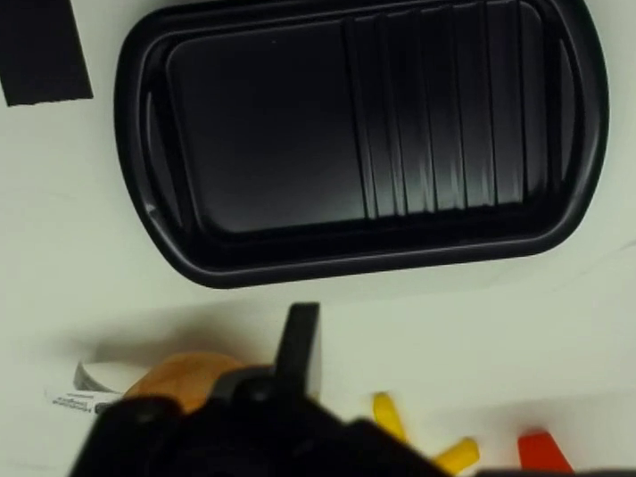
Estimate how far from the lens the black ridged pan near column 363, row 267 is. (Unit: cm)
Its depth is about 37.2 cm.
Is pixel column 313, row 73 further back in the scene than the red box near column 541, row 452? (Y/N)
N.
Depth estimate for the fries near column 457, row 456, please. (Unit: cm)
Approximately 43.1 cm.
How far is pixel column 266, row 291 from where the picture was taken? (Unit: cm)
Roughly 41.0 cm.
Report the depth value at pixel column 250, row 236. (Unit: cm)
Estimated at 39.5 cm.
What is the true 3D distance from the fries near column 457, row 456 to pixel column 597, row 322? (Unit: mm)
Just about 129 mm.
